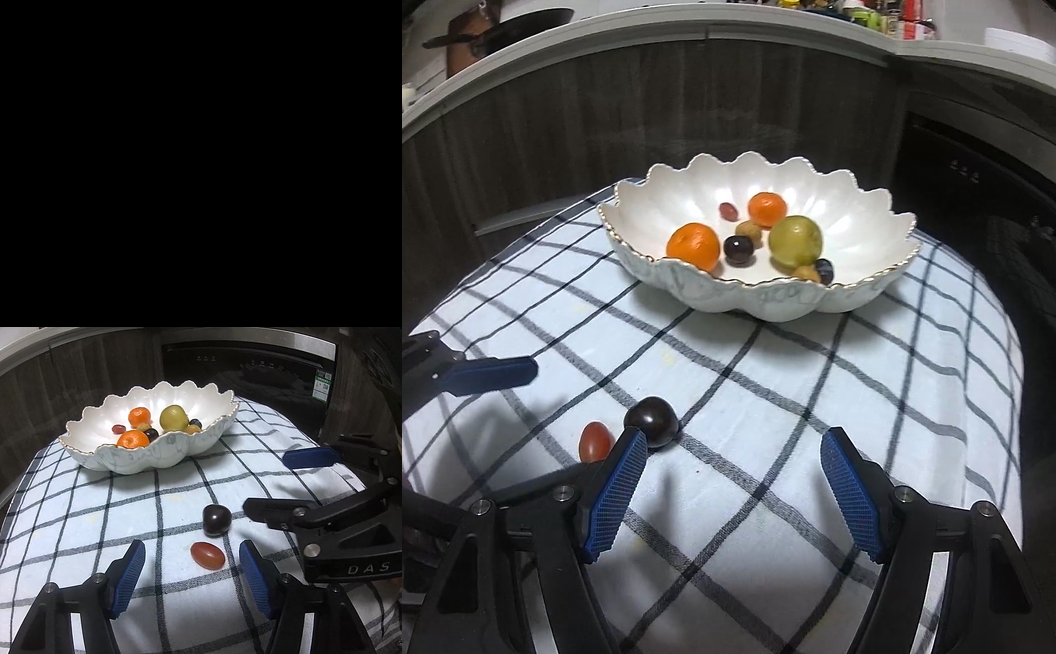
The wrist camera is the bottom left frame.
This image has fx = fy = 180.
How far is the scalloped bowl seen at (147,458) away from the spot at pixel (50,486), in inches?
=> approximately 7.6 inches
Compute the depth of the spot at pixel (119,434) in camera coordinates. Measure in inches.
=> approximately 12.0 inches
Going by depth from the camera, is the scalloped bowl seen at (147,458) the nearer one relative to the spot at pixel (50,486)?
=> yes
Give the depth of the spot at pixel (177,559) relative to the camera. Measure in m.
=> approximately 0.144 meters
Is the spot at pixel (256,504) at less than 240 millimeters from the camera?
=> yes
